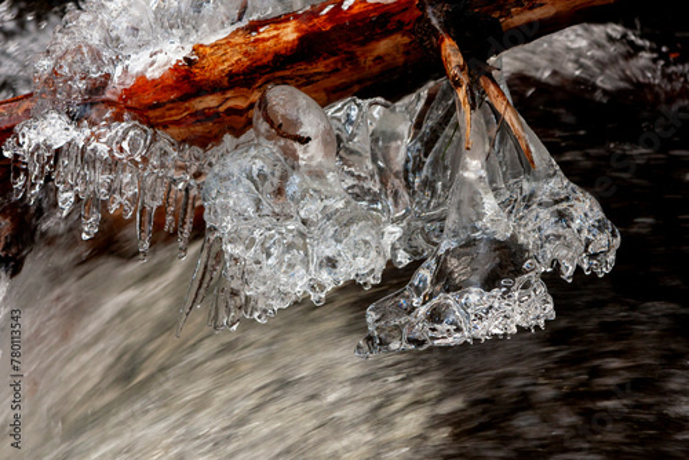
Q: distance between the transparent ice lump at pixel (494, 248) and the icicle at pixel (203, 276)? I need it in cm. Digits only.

19.7

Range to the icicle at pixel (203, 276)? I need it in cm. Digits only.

75.4

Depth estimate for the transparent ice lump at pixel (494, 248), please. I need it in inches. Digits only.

26.0

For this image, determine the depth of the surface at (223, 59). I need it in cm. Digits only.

72.5

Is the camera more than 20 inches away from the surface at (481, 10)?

Yes

